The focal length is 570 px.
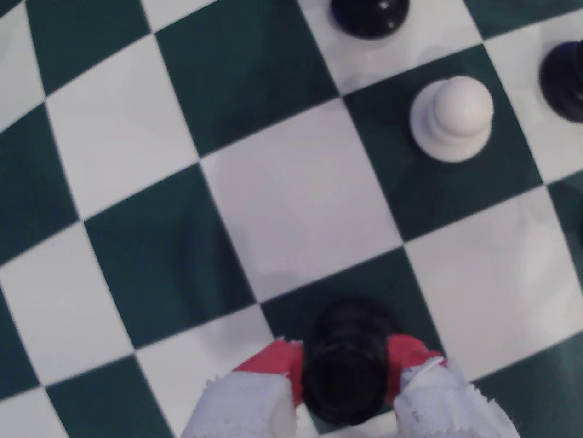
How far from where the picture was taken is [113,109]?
0.134m

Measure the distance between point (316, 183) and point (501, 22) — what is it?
59 mm

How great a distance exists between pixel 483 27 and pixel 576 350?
3.15 inches

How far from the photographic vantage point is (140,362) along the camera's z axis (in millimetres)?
135

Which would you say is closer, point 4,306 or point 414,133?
point 414,133

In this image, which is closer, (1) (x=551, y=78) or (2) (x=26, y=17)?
(1) (x=551, y=78)

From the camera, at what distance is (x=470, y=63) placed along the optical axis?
12.0cm

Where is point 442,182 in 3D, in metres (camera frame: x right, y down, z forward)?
(0.033, -0.008, 0.122)

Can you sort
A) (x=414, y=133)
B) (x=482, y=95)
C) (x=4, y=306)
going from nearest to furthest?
(x=482, y=95), (x=414, y=133), (x=4, y=306)

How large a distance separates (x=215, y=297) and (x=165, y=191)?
0.028 metres

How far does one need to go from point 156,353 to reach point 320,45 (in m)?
0.084

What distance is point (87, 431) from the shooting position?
5.47 inches

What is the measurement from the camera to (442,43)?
0.121 m

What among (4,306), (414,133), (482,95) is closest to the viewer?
(482,95)

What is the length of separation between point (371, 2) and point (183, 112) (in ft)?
0.167

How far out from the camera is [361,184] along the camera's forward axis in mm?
125

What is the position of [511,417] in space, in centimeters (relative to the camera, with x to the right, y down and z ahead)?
(5.2, 4.7, 12.1)

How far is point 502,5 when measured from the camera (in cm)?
11.8

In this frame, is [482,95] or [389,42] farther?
[389,42]

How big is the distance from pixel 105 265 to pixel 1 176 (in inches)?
1.75

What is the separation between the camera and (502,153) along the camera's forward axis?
12.0 cm

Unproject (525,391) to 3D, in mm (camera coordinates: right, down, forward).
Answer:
(55, 41, 120)

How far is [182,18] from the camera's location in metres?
0.131
